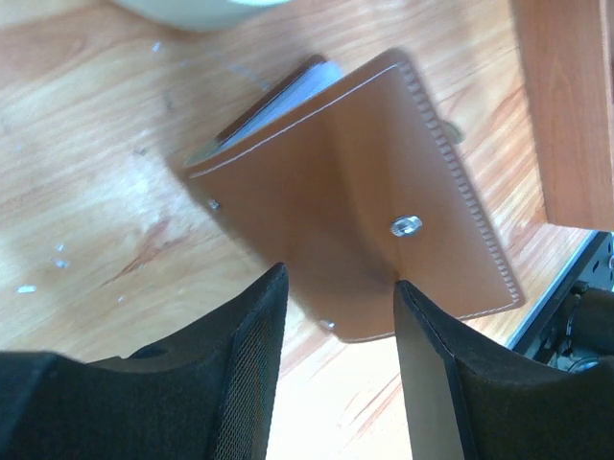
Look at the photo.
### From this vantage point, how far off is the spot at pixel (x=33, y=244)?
Somewhere near 12.5 centimetres.

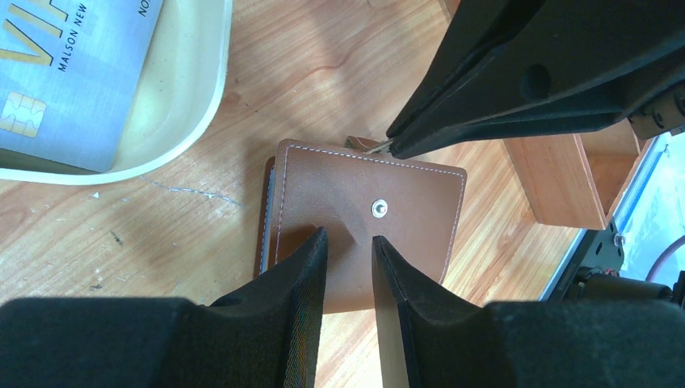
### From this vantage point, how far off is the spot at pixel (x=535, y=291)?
Somewhere near 29.4 centimetres.

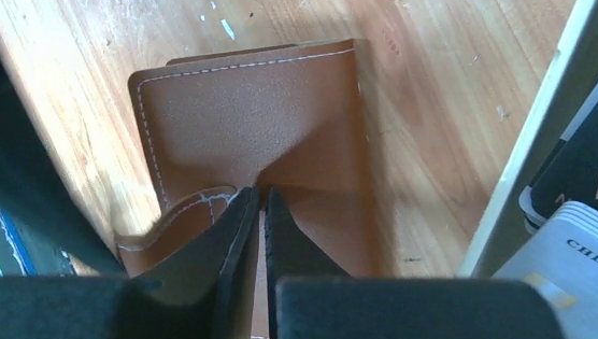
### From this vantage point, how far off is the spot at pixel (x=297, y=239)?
Somewhere near 10.0 centimetres.

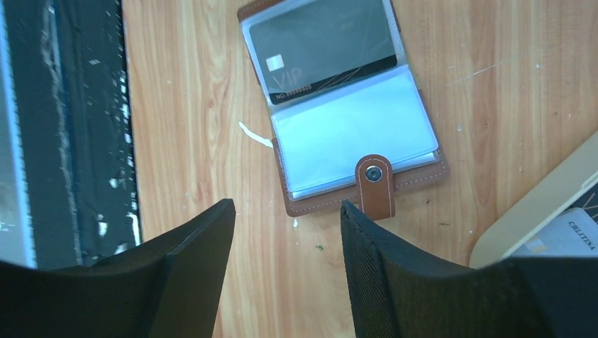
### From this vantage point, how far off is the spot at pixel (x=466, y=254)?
Somewhere near 20.3 centimetres.

